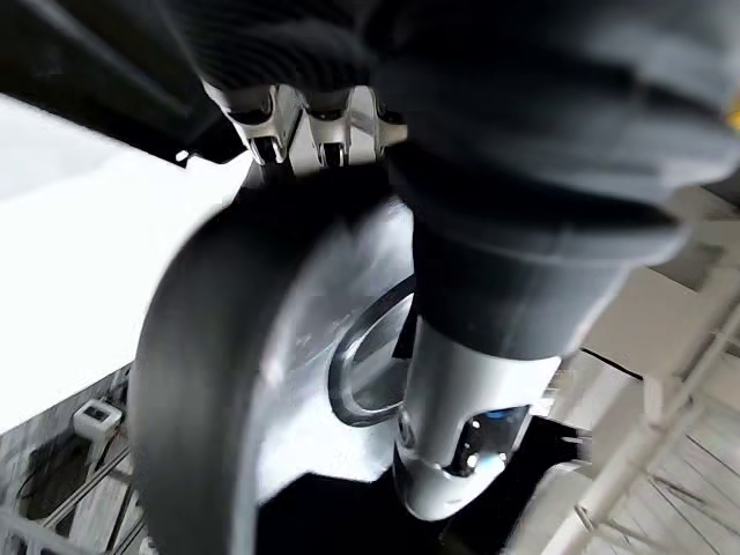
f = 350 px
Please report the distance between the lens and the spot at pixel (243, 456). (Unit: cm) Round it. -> approx. 9 centimeters
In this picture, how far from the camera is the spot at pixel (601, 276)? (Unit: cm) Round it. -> approx. 6 centimeters
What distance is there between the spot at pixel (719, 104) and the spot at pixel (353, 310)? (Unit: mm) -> approx. 92 millimeters
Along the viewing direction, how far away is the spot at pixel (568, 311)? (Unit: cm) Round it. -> approx. 7 centimeters
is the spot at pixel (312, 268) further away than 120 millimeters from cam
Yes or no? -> no
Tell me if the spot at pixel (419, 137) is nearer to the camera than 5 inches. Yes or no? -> yes
